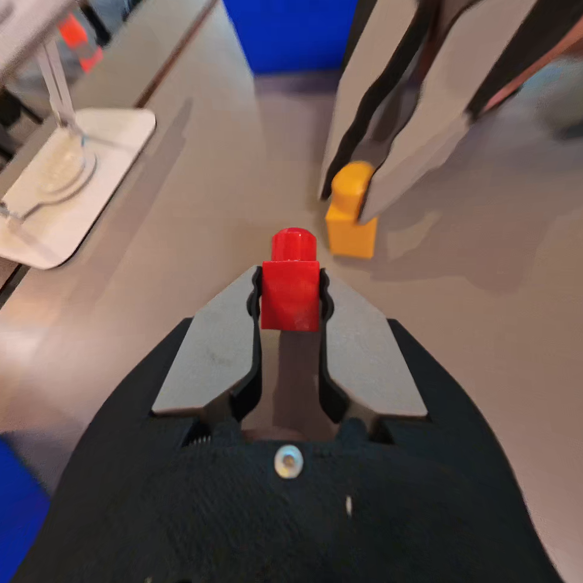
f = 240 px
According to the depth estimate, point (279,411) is 16.2 cm from the camera.
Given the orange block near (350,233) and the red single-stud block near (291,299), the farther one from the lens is the orange block.
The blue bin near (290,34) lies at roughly 25.1 cm from the camera.
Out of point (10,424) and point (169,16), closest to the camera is point (10,424).
